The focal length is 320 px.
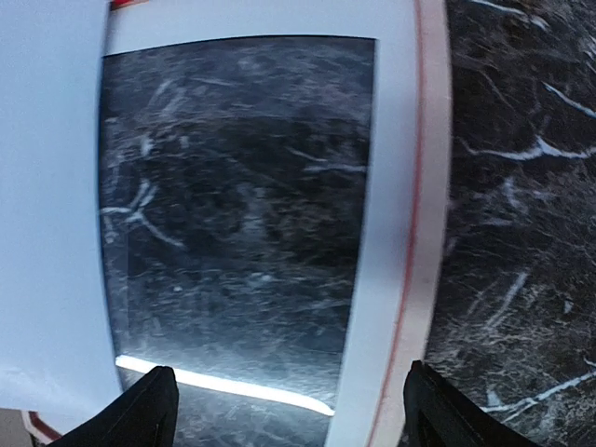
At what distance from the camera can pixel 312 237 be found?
0.179 metres

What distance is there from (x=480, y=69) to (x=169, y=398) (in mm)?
237

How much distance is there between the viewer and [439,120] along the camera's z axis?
0.166 metres

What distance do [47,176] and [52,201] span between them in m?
0.026

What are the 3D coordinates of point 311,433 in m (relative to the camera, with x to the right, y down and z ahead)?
(0.014, 0.134, 0.175)

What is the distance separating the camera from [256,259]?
18.5 cm

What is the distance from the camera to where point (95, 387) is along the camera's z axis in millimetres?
205

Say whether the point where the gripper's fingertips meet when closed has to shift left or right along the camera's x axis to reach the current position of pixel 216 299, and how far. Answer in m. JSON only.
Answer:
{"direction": "left", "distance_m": 0.045}

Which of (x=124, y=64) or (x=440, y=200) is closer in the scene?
(x=440, y=200)

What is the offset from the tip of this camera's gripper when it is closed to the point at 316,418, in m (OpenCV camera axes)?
(0.016, 0.070, 0.081)

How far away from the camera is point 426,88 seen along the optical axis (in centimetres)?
16.8

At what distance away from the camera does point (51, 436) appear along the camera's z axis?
21.3cm

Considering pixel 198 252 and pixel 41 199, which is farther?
pixel 41 199

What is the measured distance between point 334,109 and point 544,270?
6.45 inches

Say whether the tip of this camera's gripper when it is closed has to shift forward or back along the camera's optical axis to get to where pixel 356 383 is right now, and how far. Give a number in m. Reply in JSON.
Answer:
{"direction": "forward", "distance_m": 0.073}

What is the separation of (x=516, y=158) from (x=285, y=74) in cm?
15.3

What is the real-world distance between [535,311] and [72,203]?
0.341 m

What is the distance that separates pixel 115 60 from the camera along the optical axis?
0.215 metres

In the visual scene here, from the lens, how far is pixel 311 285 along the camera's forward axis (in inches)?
7.03

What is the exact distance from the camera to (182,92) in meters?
0.199

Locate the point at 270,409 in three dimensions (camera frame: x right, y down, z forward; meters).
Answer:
(-0.012, 0.118, 0.180)

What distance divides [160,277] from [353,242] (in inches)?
4.93

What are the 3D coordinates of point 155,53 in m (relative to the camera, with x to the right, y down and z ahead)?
(-0.103, -0.131, 0.206)

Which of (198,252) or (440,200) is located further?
(198,252)

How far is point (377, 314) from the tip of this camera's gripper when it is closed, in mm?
88
